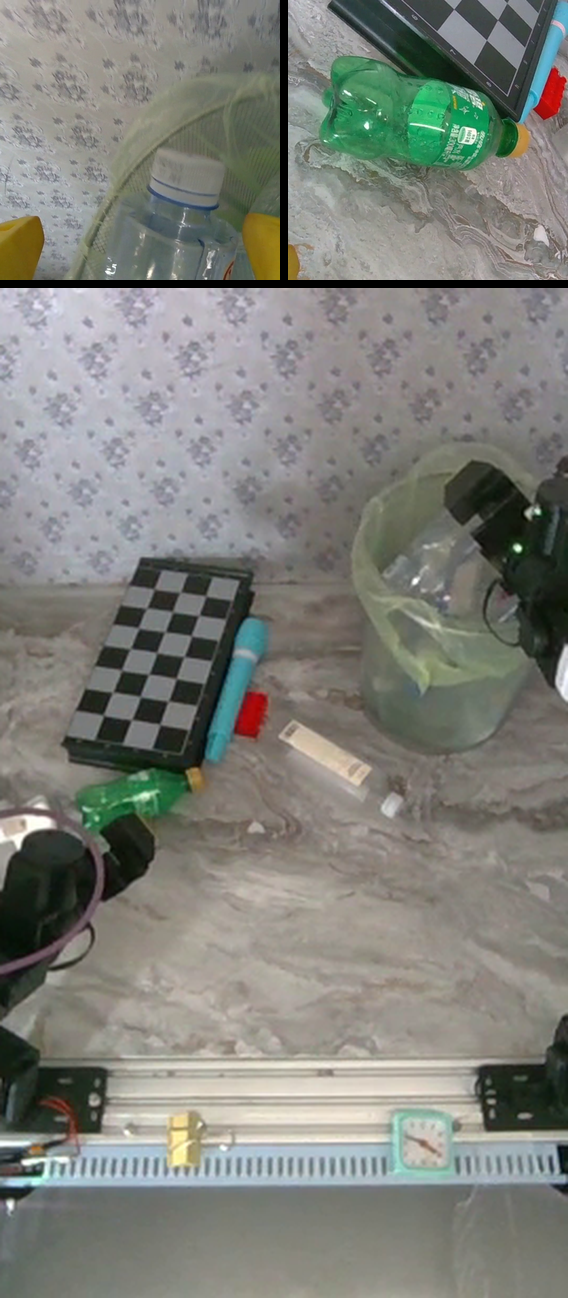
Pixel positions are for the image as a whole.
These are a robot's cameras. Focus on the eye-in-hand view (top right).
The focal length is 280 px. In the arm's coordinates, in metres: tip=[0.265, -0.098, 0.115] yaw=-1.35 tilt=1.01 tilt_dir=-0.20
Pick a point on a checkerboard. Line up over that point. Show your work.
Checkerboard: at (488, 24)
Spot straight below the gripper: (347, 269)
Offset right in the picture ≈ 0.089 m
Offset up in the picture ≈ 0.216 m
Picture right, in the arm's axes = (cos(yaw), sin(yaw)) = (cos(-1.35), sin(-1.35)) = (0.219, -0.976)
Picture up, in the arm's axes = (-sin(yaw), cos(yaw)) = (0.976, 0.219)
Move = offset right · picture right + offset up · picture up = 0.089 · (0.219, -0.976) + 0.216 · (0.976, 0.219) = (0.230, -0.040) m
Target = tip + move = (0.265, -0.098) + (0.230, -0.040) = (0.495, -0.138) m
Length of the move = √(0.230² + (-0.040)²) = 0.233 m
Lined up before moving (within 0.02 m)? 0.233 ≥ 0.02, so no
